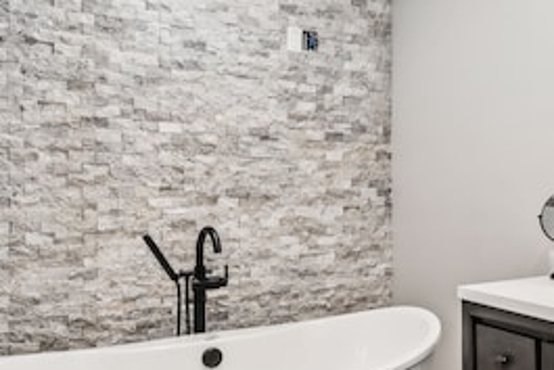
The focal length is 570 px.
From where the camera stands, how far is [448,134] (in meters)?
2.77

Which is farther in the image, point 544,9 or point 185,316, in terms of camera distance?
point 185,316

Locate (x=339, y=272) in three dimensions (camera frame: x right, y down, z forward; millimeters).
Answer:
(368, 489, 3163)

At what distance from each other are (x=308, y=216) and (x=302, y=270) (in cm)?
29

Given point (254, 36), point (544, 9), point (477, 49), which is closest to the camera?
point (544, 9)

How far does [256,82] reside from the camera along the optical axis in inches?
119

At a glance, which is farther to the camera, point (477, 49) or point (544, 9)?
point (477, 49)

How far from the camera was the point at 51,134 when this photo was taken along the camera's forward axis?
8.95ft

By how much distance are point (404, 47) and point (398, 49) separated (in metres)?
0.07

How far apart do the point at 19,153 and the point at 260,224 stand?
3.50ft

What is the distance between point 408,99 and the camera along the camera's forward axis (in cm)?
314

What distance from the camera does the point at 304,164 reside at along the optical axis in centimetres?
310

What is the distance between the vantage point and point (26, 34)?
2.72 metres

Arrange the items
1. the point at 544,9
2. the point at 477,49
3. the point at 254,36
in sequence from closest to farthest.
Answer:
the point at 544,9
the point at 477,49
the point at 254,36

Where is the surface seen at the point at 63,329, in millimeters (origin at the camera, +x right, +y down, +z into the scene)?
(-874, 629, 2715)

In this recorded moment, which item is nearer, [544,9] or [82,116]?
[544,9]

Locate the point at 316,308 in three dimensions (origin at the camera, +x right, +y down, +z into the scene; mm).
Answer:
(237, 671, 3109)

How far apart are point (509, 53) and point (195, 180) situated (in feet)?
5.17

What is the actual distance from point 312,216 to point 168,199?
74 cm

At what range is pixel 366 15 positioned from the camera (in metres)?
3.29

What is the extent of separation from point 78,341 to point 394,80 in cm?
208

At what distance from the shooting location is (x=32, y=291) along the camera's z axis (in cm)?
268

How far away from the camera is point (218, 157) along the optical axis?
2.95 m
